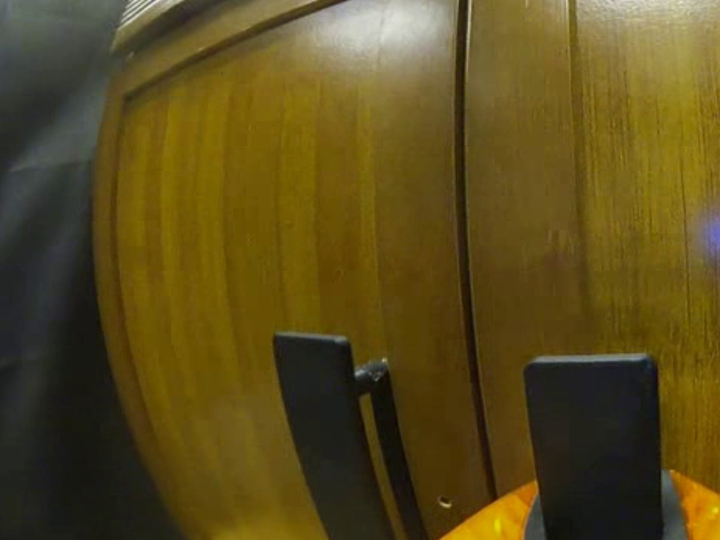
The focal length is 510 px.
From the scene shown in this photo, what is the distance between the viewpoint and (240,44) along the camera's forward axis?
19.4 centimetres

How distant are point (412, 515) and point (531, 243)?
0.11 meters

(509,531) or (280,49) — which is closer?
(509,531)

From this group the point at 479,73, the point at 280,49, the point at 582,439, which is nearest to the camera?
the point at 582,439

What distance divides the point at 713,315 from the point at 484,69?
10.1 cm

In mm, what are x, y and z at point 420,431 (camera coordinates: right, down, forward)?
(15, 56, 146)

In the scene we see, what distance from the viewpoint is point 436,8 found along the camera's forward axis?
13.9 cm

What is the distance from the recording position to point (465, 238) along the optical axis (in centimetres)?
13.6

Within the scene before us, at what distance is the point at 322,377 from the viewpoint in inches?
5.12

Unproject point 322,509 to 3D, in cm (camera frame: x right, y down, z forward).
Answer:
(-1.9, 8.1, 14.0)

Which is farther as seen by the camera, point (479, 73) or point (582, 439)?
point (479, 73)

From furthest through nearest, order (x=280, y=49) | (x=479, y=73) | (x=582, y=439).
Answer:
(x=280, y=49), (x=479, y=73), (x=582, y=439)

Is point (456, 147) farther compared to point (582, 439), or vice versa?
point (456, 147)

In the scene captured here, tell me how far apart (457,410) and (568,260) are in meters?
0.06

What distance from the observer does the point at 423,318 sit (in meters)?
0.14

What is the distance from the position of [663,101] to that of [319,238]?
114 millimetres

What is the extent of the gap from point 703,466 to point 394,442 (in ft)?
0.31

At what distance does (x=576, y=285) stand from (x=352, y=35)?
12.2cm

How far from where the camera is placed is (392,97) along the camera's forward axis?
146mm

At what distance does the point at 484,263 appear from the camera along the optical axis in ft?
0.43

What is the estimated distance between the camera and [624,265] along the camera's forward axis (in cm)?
11.4

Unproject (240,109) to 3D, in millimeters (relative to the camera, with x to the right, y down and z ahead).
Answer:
(-54, -69, 190)

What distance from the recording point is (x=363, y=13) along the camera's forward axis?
0.515ft
